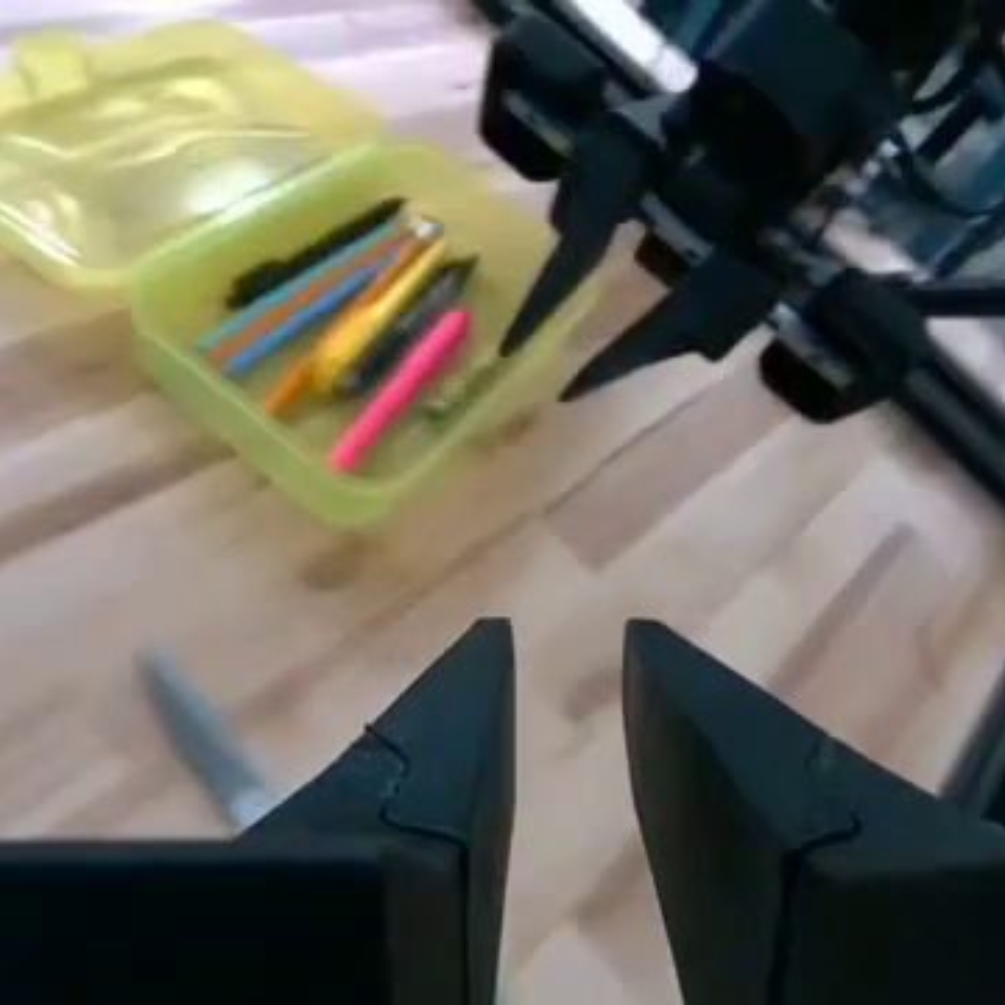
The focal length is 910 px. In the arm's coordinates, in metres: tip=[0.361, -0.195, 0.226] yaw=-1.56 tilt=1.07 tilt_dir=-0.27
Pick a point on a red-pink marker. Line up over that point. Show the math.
Red-pink marker: at (397, 392)
Where the gripper would land: (194, 980)
Error right in the picture ≈ 0.039 m
Error up in the picture ≈ 0.245 m
Picture right, in the arm's axes = (cos(yaw), sin(yaw)) = (cos(-1.56), sin(-1.56)) = (0.011, -1.000)
Picture up, in the arm's axes = (-sin(yaw), cos(yaw)) = (1.000, 0.011)
Move = error right × picture right + error up × picture up = 0.039 × (0.011, -1.000) + 0.245 × (1.000, 0.011) = (0.245, -0.036) m
New position = tip + move = (0.361, -0.195) + (0.245, -0.036) = (0.606, -0.231) m
Length of the move = √(0.245² + (-0.036)²) = 0.248 m
Lined up to begin with (within 0.02 m)? 0.248 ≥ 0.02, so no
